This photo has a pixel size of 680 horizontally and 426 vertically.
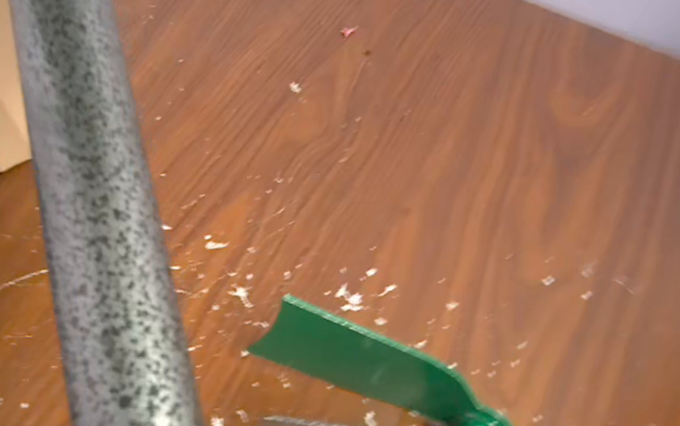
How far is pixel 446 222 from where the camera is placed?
40.4 centimetres

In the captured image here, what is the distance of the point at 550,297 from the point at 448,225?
0.073 metres

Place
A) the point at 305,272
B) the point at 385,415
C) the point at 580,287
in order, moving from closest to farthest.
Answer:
the point at 385,415 → the point at 305,272 → the point at 580,287

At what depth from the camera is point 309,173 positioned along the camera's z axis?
0.401 metres

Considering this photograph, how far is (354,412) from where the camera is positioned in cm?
29.3

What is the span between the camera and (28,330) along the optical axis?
0.270 metres

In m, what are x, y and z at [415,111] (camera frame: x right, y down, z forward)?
(0.049, -0.066, 0.466)

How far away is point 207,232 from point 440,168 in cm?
17.6

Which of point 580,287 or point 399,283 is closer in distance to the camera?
point 399,283

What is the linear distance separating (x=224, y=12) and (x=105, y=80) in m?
0.408

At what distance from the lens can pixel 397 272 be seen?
366 mm

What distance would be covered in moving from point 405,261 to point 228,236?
11.3 centimetres

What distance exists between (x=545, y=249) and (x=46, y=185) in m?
0.363

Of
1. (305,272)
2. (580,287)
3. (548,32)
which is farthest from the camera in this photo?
(548,32)

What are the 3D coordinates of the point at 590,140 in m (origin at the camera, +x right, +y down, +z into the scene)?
(0.172, -0.042, 0.489)

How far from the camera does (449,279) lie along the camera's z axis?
37.4cm

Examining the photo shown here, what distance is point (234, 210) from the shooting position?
0.364 meters

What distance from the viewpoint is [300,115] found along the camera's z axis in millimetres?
436

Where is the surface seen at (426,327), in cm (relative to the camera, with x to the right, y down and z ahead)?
(4.9, 6.6, 34.6)

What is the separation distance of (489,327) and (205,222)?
18.2cm

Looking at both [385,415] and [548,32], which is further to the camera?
[548,32]

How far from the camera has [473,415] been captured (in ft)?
0.899
